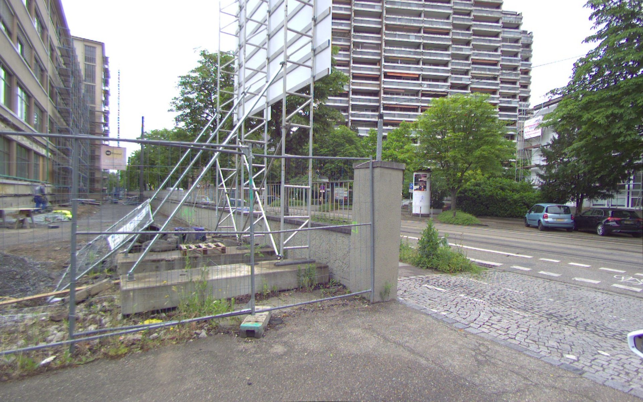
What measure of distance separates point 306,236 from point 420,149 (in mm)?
24692

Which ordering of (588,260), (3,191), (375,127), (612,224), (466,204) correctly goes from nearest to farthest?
(375,127)
(588,260)
(612,224)
(3,191)
(466,204)

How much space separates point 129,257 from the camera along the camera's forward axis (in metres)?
5.67

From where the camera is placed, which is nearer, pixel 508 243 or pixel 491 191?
pixel 508 243

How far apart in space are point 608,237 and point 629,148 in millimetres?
10642

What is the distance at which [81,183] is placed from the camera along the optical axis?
10.1 ft

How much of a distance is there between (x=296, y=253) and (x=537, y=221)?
740 inches

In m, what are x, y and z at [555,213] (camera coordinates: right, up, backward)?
(13.45, -0.58, -19.15)

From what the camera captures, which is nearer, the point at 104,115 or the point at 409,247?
the point at 409,247

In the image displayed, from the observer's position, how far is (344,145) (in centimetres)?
3965

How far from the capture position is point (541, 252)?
10.4 metres

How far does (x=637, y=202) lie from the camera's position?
28260 millimetres

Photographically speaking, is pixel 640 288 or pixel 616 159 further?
pixel 616 159

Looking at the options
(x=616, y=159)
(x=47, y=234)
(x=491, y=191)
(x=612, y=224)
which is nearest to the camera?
(x=47, y=234)

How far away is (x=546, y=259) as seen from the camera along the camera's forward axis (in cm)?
933

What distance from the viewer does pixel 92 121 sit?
2459 inches

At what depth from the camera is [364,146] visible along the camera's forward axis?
51932 millimetres

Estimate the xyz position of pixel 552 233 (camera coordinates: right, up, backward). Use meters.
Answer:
(11.43, -1.43, -16.47)

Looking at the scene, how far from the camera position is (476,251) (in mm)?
10642

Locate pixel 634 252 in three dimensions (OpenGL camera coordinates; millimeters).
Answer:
(9869, -1494, -10487)

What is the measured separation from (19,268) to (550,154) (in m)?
29.6

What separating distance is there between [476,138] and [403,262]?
72.5 feet

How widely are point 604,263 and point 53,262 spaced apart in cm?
1311
